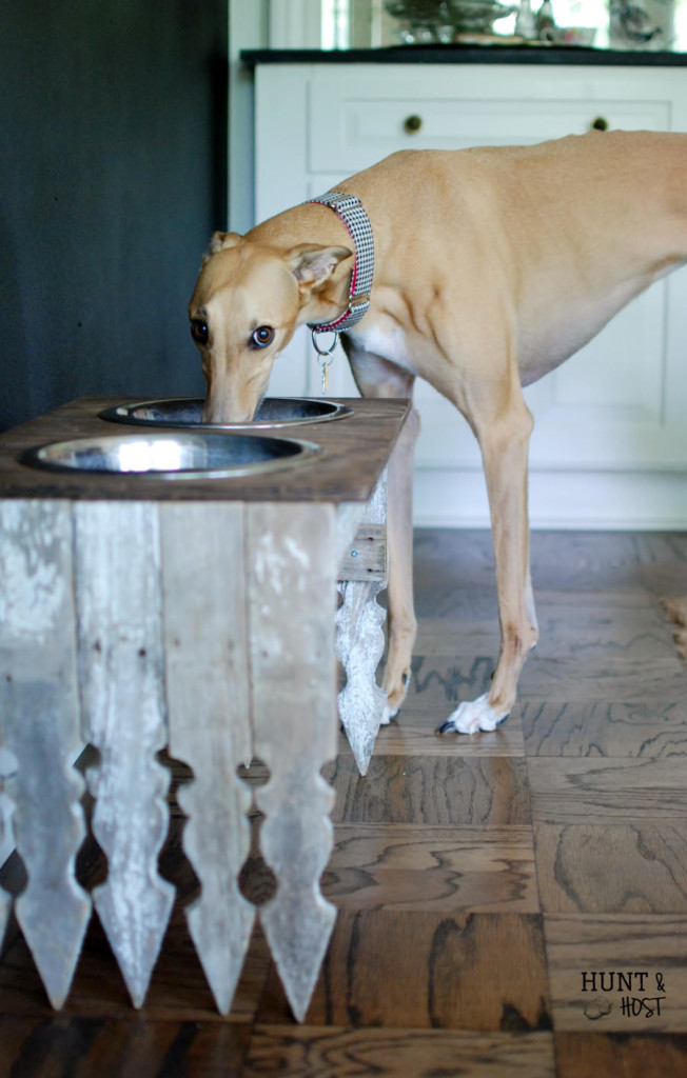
### Tell me how far it is between the weathered wood plank located at 294,724 and the cabinet drawer located at 457,115.
Options: 1.8 meters | 1.2 meters
1.8 meters

### Give me the difference in range between pixel 399,506 and pixel 61,859, the first being farther.
Options: 0.7 meters | 1.3 meters
0.7 meters

### Out of the cabinet drawer and the weathered wood plank located at 294,724, which one is the farther away?
Options: the cabinet drawer | the weathered wood plank
the cabinet drawer

### Could you estimate how far pixel 482,922 is from the camera?
Options: 1.6 meters | 3.5 meters | 2.4 meters
1.6 meters

### Give me the range from the camera to pixel 630,697.
Options: 4.7 meters | 2.2 meters | 10.2 meters | 22.2 meters
2.2 meters

### How far are pixel 630,697 and pixel 61,859 from each other?
Options: 0.1 meters | 0.9 meters | 0.4 meters | 0.2 meters
0.9 meters

